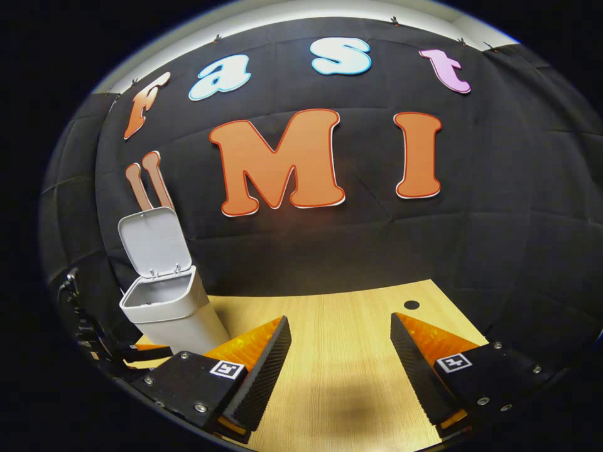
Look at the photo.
(1) Could you tell me how far apart the point at (221,350) and the point at (320,215) really are, in cm?
Solution: about 51.7 cm
(2) In terms of distance to the camera, which is greater: the point at (262,337) or the point at (259,162)?
Solution: the point at (259,162)
(3) What is the depth value of the point at (390,142), in cm?
Solution: about 48.6 cm
(4) What's the range from the camera to the point at (330,336), in cm?
Solution: about 49.5 cm
